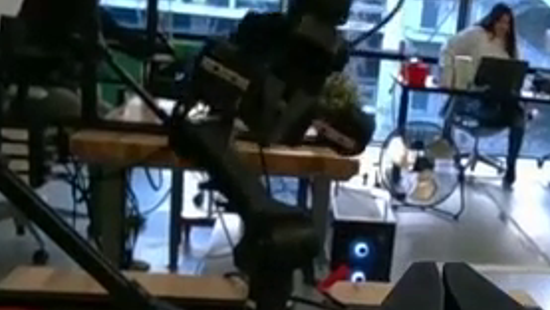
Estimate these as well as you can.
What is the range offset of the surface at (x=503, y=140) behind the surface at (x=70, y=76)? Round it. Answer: Roughly 2.6 m.
